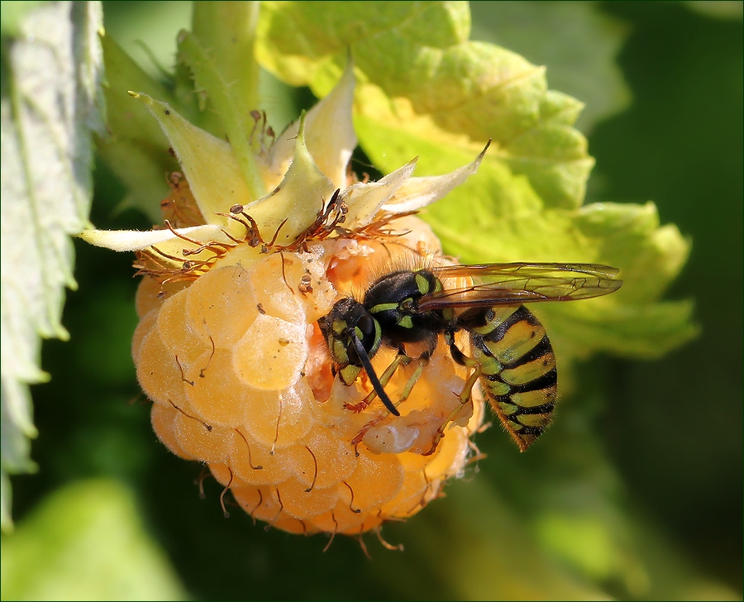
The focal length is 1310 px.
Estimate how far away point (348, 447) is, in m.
0.06
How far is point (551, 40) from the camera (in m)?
0.09
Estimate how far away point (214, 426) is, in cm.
5.7
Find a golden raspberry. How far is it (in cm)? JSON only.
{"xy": [291, 393], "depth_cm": 5.7}
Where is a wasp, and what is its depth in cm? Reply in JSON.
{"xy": [484, 322], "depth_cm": 6.6}
